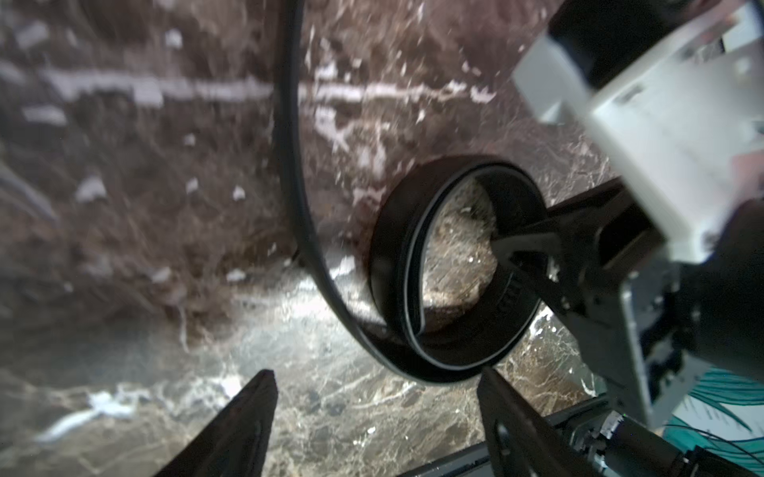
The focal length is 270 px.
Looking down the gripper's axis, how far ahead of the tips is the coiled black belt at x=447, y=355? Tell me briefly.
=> Looks like 4.8 centimeters.
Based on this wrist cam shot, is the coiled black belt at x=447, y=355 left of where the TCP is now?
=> no
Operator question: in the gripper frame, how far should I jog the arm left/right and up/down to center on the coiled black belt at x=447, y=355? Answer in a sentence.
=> It's 4.1 centimeters to the right and 4.3 centimeters down in the gripper's frame.
